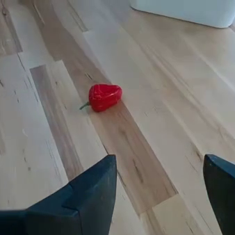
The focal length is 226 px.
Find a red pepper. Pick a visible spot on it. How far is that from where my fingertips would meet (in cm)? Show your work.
Where the fingertips would meet: pixel (164, 164), depth ≈ 10.9 cm
Red pepper: pixel (104, 97), depth ≈ 25.2 cm
Ahead = object depth − fingertip depth = 25.2 − 10.9 = 14.3 cm
Right of the fingertips ≈ -5.3 cm
Down from the fingertips ≈ -5.0 cm
Straight-line distance = √(ahead² + right² + down²) = √(14.3² + (-5.3)² + (-5.0)²) = 16.0 cm
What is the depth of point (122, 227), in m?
0.193
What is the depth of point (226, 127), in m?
0.255
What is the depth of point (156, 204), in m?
0.204
